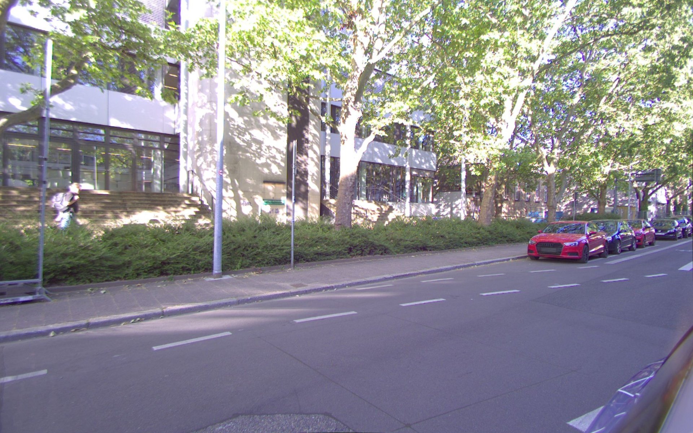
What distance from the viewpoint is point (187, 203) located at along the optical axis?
1523 cm

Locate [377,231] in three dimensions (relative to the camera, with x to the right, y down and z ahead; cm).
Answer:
(135, 71, 1366)

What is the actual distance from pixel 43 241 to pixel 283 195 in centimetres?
1276

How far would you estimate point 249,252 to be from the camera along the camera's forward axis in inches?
354

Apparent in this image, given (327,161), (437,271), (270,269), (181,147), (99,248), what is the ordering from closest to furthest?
(99,248) → (270,269) → (437,271) → (181,147) → (327,161)

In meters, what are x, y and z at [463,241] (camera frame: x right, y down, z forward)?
(5.08, 1.18, 14.93)

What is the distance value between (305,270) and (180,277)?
2922 millimetres

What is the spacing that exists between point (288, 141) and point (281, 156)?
0.86 metres

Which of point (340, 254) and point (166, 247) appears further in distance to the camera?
point (340, 254)

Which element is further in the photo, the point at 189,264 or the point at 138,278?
the point at 189,264

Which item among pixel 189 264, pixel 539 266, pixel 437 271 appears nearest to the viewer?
pixel 189 264

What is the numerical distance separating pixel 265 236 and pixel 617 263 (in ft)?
36.0

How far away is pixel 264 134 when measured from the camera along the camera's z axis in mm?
17726

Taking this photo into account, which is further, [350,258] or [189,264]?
[350,258]

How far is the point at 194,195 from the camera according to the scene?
16.4m

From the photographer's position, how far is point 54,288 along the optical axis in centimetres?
630

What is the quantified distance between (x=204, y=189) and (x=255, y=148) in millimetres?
3037

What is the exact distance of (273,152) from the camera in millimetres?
18027

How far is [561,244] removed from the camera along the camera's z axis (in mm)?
12153

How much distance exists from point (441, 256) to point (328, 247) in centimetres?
443

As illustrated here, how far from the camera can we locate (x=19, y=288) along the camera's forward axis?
5.58 meters

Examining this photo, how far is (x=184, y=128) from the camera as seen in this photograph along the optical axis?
16.2 metres

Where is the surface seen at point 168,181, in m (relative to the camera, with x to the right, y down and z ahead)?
(-10.39, -1.79, 21.40)
